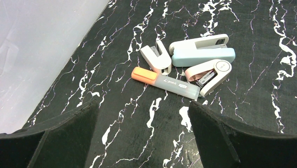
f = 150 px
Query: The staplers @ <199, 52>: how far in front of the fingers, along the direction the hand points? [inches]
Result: 4.7
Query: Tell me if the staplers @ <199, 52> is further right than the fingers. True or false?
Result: true
